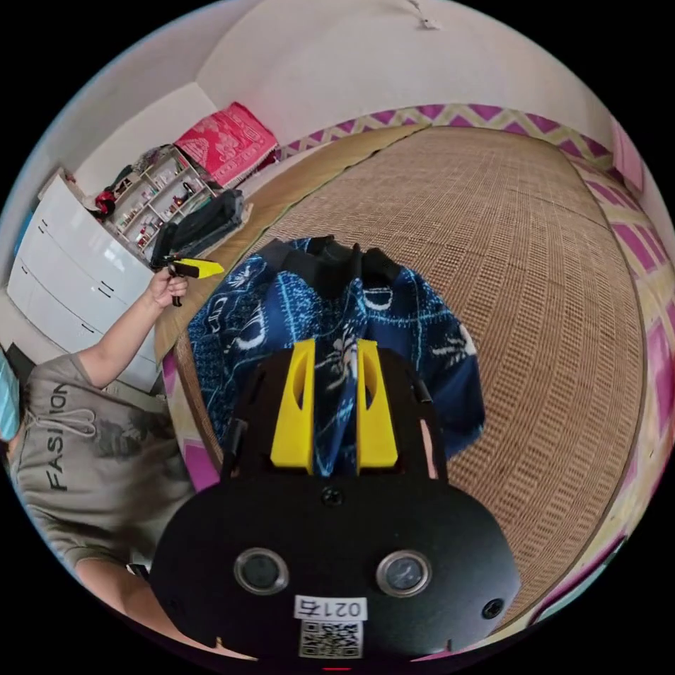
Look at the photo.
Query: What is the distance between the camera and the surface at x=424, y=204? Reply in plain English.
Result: Its depth is about 33.9 centimeters.
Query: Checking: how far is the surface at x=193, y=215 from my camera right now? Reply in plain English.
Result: About 67.3 centimeters.
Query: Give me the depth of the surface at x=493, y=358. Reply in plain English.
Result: 17.1 centimeters from the camera.
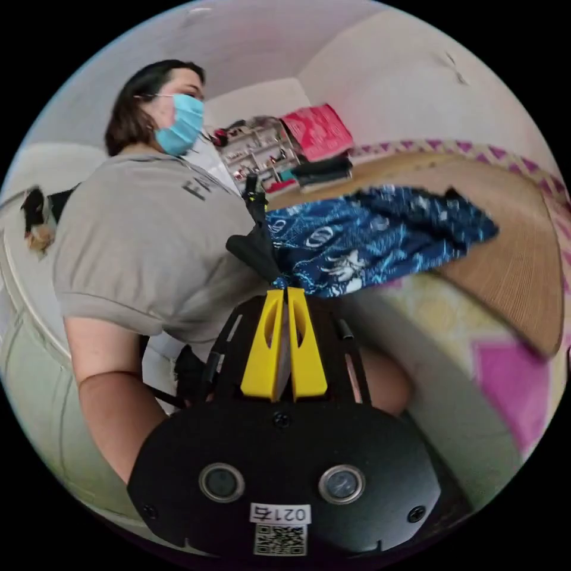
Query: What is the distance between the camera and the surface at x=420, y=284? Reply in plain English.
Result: Its depth is about 25.2 centimeters.
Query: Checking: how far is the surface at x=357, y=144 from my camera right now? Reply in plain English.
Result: About 198.0 centimeters.
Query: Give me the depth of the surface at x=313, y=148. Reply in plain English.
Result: 206.9 centimeters from the camera.
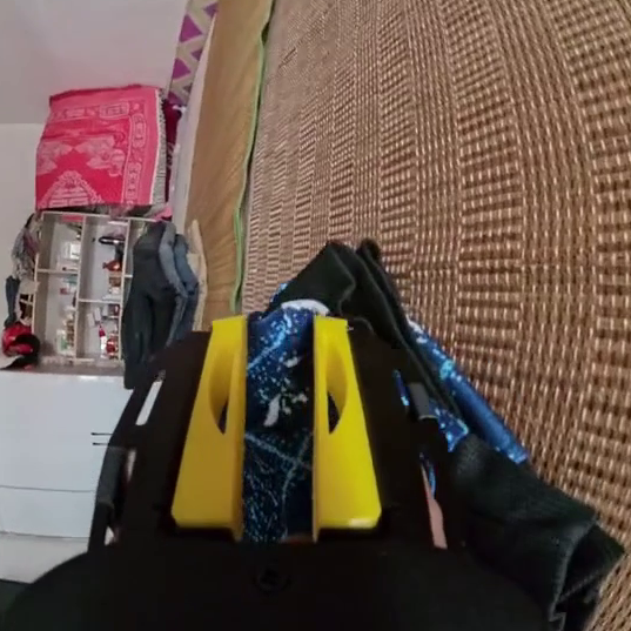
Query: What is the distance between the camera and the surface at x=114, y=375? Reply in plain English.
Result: Its depth is about 195.9 centimeters.
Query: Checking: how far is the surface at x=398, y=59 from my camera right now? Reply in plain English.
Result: About 20.7 centimeters.
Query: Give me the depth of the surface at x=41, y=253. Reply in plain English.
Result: 195.5 centimeters from the camera.
